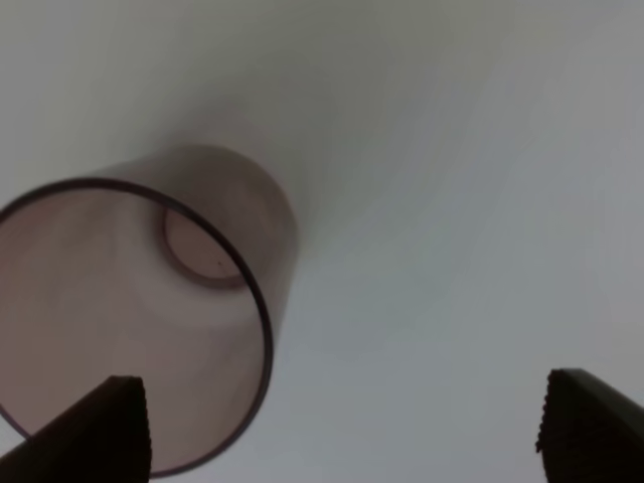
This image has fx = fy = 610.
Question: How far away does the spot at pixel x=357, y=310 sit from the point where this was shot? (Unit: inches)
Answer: Estimated at 9.0in.

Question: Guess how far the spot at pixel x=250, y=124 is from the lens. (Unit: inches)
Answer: I'd estimate 8.4in.

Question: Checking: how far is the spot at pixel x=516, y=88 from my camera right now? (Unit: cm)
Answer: About 20.2cm from the camera.

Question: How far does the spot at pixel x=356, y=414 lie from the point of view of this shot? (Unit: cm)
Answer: The camera is 24.0cm from the spot at pixel x=356, y=414.

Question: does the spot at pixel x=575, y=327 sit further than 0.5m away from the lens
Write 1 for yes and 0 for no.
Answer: 0

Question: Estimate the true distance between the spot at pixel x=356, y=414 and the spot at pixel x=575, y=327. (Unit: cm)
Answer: Estimated: 8.8cm.

